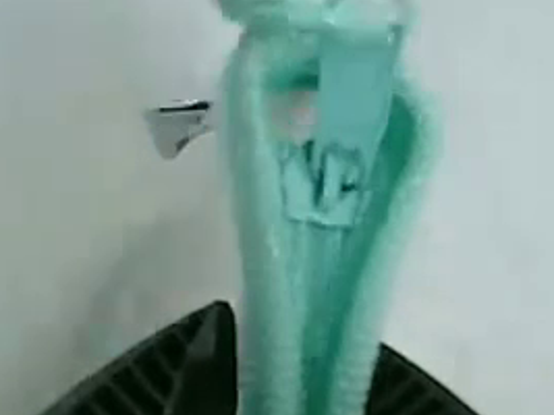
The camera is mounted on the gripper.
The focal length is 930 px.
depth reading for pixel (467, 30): 30.7cm
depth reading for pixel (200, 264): 30.5cm
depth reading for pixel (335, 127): 13.5cm
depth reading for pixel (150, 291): 30.5cm
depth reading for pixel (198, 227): 30.7cm
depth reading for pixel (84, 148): 31.8cm
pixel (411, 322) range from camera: 29.1cm
